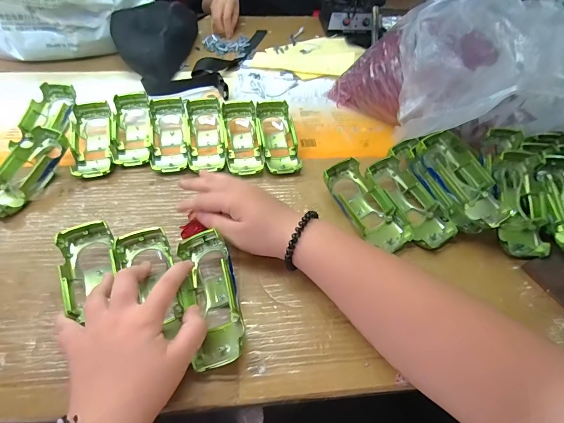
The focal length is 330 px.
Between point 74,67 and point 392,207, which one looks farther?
point 74,67

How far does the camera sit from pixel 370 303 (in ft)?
1.00

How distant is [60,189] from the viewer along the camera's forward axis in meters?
0.44

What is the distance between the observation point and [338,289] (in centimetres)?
32.1

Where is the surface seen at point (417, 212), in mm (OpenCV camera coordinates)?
(180, 1, 440)

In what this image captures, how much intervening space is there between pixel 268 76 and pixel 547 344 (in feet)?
1.96

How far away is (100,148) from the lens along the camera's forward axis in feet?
1.64

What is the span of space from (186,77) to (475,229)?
561 mm

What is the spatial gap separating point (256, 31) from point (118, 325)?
2.447ft

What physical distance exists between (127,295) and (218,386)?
0.388ft

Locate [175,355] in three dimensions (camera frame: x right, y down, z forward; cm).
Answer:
(-9.1, 12.2, 28.1)

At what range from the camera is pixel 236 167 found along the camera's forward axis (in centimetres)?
47.4

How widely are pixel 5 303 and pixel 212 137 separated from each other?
12.89 inches

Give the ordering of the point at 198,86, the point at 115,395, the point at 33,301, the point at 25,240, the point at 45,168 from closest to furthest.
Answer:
the point at 115,395 < the point at 33,301 < the point at 25,240 < the point at 45,168 < the point at 198,86

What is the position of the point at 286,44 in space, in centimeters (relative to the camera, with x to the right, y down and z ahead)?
(0.9, -38.2, 75.7)

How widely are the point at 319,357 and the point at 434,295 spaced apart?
0.403ft

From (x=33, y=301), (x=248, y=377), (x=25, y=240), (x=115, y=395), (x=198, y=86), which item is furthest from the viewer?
(x=198, y=86)

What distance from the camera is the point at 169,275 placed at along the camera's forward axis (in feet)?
1.03

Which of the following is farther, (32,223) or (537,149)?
(537,149)

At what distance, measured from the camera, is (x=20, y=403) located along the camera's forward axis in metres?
0.29

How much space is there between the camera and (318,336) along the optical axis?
33.1 centimetres

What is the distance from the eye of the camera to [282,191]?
46.0cm

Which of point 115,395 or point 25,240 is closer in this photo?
point 115,395
